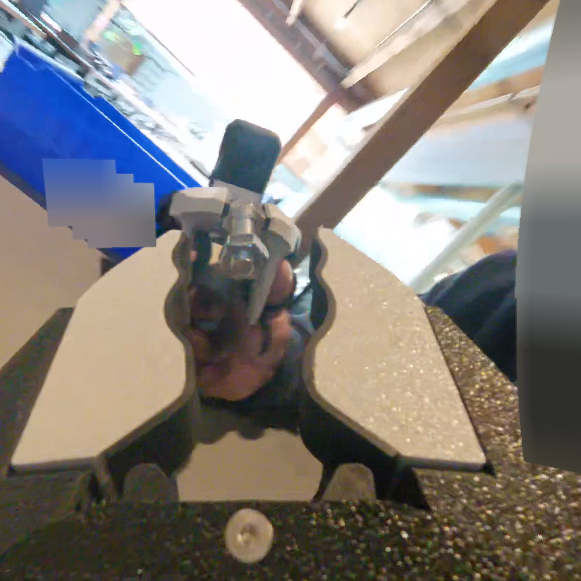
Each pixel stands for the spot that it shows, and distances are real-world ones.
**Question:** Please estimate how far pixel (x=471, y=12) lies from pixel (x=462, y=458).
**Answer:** About 442 centimeters.

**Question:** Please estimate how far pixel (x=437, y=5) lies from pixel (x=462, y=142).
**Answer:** About 146 centimeters.

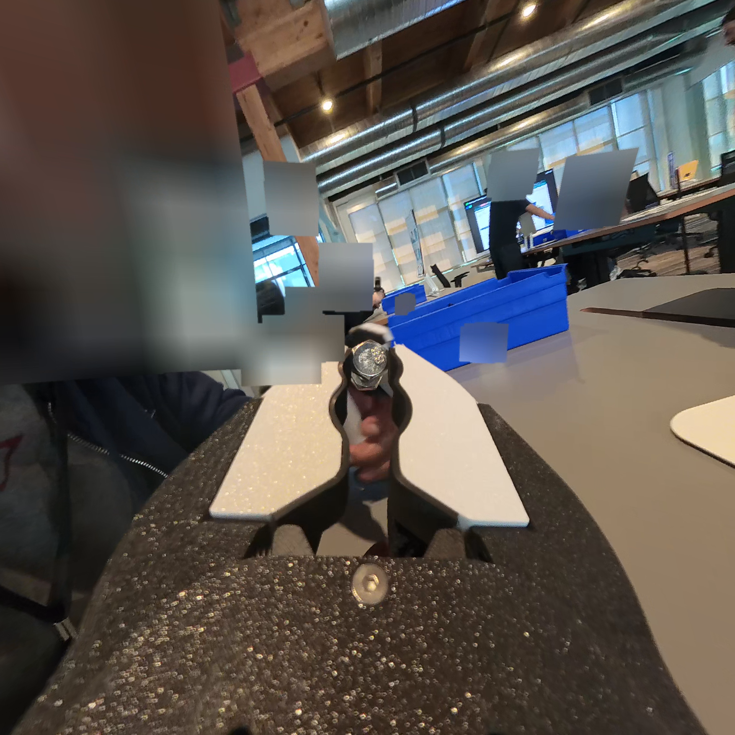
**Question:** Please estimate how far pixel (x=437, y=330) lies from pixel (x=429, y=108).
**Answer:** About 483 centimeters.

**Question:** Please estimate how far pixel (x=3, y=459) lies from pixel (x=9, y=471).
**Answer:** About 1 centimeter.

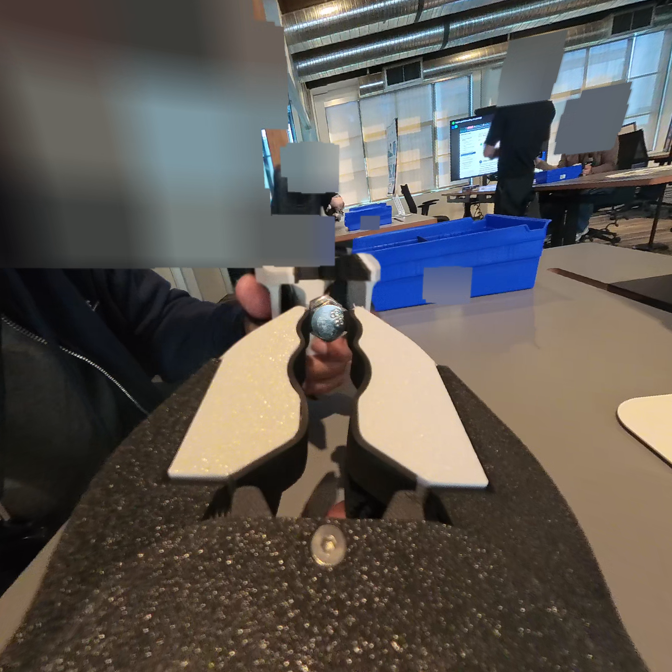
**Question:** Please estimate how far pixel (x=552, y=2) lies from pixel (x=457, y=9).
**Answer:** About 127 centimeters.

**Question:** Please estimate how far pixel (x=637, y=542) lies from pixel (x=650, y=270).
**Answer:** About 52 centimeters.

